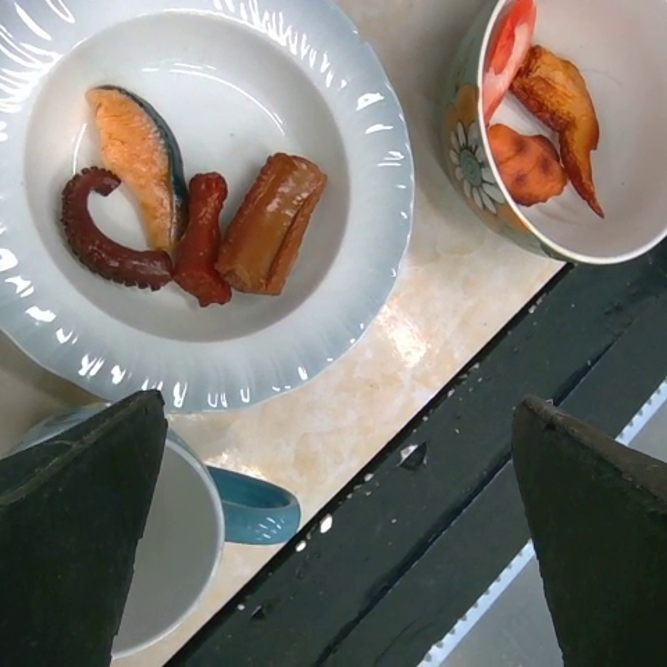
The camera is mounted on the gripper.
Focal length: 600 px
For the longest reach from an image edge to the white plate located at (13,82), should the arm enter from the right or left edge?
Right.
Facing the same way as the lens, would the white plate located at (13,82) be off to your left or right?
Left.
